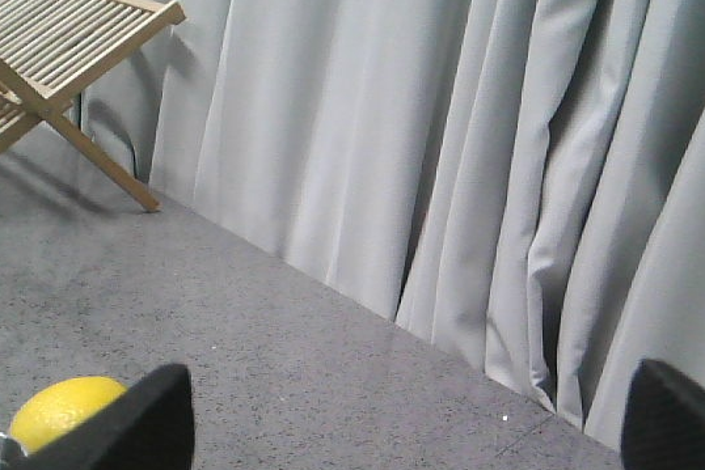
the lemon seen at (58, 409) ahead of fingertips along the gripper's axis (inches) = 7.5
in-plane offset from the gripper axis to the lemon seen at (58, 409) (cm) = left: 18.8 and down: 13.5
